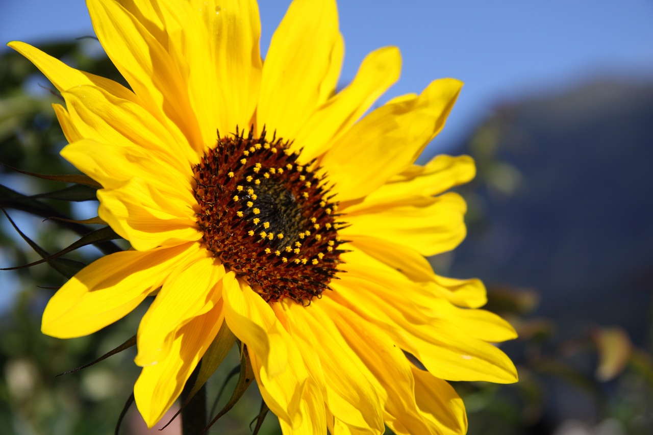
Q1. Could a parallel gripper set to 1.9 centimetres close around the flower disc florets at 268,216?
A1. No

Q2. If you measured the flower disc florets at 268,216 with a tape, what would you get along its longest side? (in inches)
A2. 1.8 inches

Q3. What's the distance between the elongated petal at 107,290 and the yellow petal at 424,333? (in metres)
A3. 0.080 metres

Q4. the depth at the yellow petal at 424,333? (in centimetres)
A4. 21.7 centimetres

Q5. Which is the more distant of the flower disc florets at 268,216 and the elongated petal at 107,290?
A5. The flower disc florets

